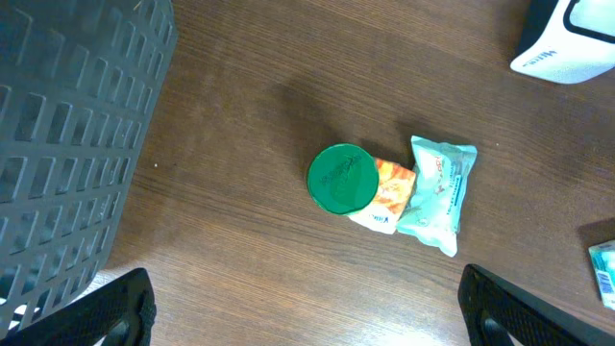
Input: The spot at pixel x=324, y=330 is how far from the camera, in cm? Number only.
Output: 36.9
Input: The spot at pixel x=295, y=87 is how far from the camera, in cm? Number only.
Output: 36.5
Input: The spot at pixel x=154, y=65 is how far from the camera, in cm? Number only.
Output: 31.4
